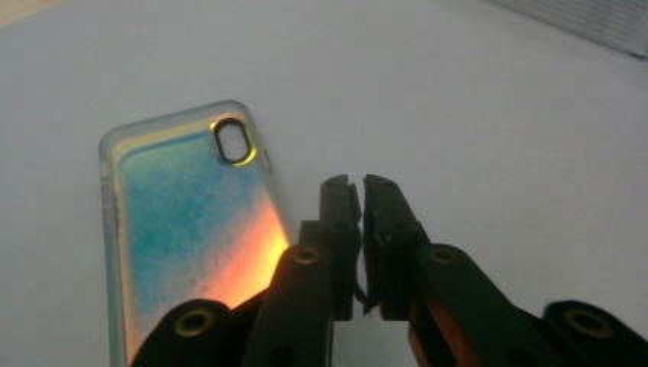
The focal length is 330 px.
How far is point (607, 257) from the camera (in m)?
0.154
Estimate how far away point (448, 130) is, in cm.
19.0
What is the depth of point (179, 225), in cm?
14.9
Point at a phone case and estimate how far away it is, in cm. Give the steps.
Position in the image: (196, 240)
Edges: (106, 249), (278, 207)
Apparent size = sqrt((278 - 106)^2 + (249 - 207)^2) = 177 px
Real size: about 7.6 cm
Distance = focal length * real size / apparent size = 330 * 7.6 / 177 = 14.2 cm
